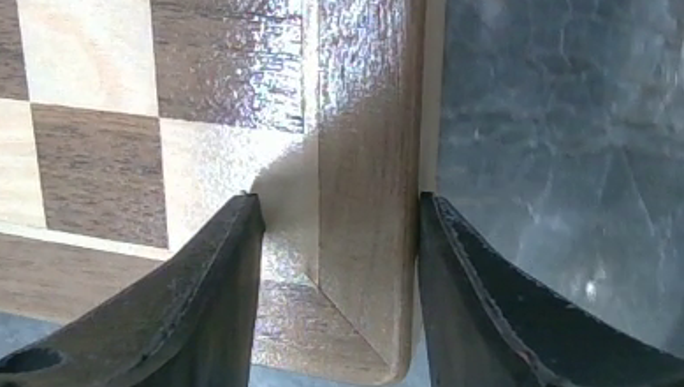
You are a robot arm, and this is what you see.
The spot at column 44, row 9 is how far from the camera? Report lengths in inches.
Around 5.9 inches
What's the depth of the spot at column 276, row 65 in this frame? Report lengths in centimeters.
Around 14.2 centimeters
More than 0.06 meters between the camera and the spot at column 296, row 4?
Yes
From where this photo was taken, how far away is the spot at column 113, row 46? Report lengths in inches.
Around 5.9 inches
